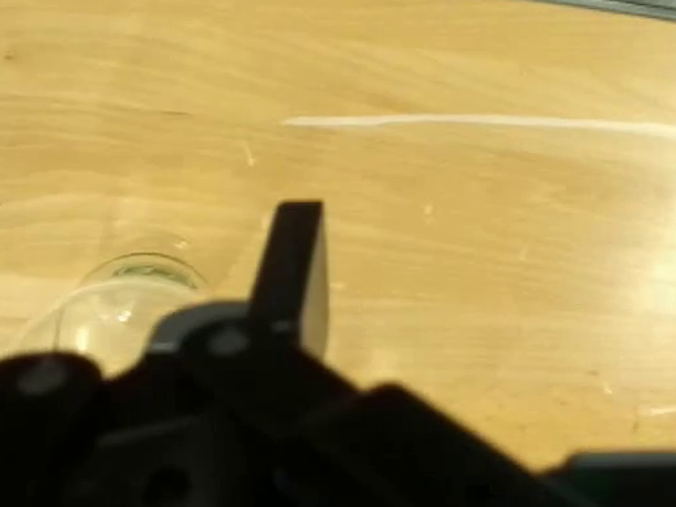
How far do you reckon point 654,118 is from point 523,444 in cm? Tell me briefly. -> About 19.5 cm.
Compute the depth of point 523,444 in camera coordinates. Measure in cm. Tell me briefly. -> 53.0 cm or so.
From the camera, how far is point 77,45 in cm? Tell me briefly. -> 42.9 cm from the camera.
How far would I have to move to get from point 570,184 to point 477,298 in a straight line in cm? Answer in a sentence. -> It comes to 7.6 cm.
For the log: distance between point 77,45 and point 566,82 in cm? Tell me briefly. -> 22.6 cm
